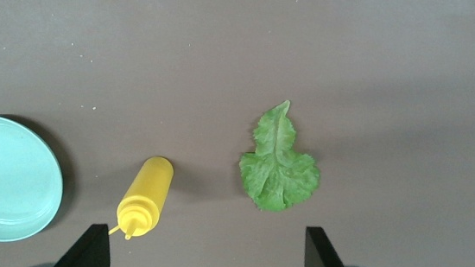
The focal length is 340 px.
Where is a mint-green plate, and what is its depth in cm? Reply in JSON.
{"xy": [9, 187], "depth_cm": 51.0}
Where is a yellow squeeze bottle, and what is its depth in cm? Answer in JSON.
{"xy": [139, 209], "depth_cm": 36.1}
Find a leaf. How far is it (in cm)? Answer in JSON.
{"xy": [281, 175], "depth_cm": 50.1}
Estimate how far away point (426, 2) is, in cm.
45.7
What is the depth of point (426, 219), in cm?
52.8
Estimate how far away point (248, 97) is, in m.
0.486
